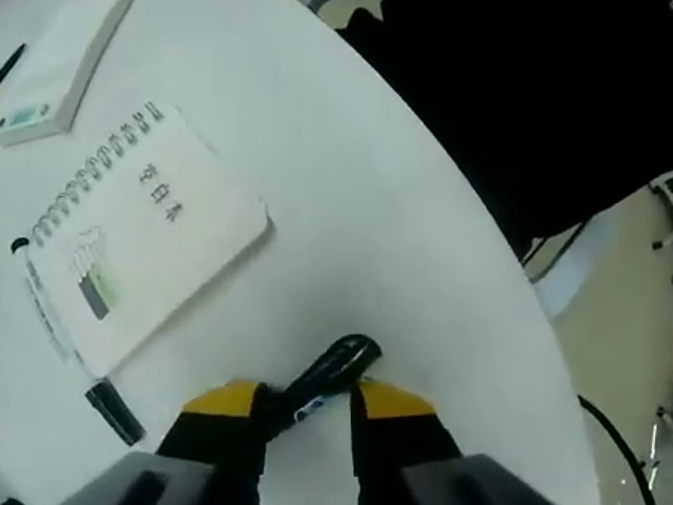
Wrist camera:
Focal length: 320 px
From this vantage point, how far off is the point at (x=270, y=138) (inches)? 5.4
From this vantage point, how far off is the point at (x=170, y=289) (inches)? 4.5
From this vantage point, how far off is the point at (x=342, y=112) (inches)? 5.5
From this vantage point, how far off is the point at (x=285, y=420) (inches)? 4.4
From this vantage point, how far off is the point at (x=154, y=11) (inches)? 5.7
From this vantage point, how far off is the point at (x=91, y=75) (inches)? 5.3
